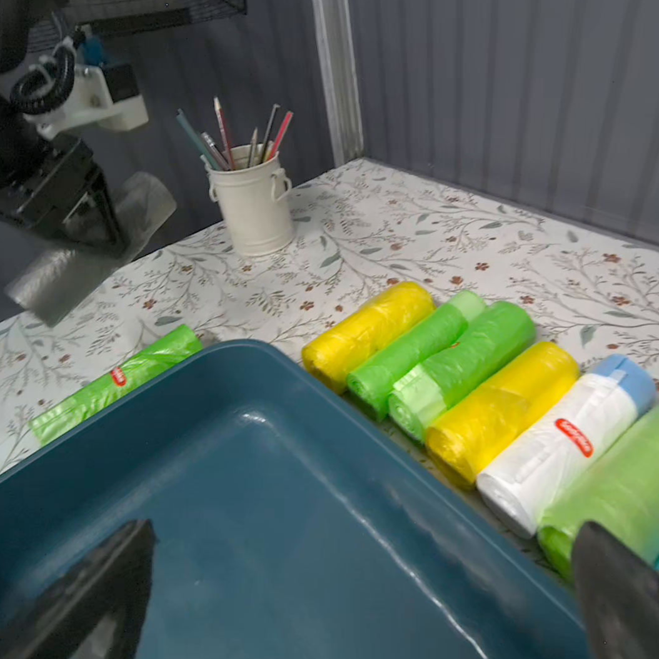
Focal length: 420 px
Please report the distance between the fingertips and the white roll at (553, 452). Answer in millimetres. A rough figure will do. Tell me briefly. About 216 millimetres from the white roll at (553, 452).
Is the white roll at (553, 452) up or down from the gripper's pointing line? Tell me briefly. Go down.
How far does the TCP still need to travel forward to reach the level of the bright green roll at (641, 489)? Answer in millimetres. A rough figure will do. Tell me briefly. 112 millimetres ahead.
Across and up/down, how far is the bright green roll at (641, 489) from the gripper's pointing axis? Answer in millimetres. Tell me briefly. Go 158 millimetres right and 109 millimetres down.
